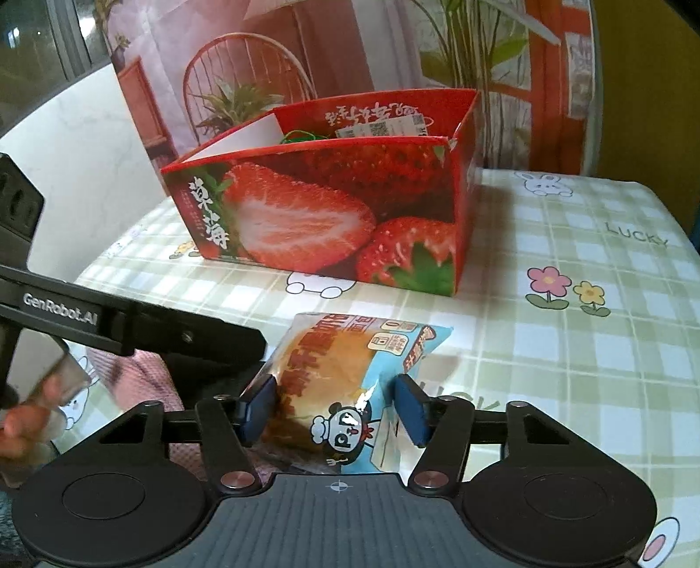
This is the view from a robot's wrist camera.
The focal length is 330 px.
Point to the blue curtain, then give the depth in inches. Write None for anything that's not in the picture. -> None
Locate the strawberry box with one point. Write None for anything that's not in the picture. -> (316, 219)
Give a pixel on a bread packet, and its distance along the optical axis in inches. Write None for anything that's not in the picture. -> (351, 373), 5.0 inches
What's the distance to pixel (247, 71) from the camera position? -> Roughly 23.7 inches from the viewpoint.
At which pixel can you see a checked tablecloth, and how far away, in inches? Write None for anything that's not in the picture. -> (571, 351), 8.1 inches
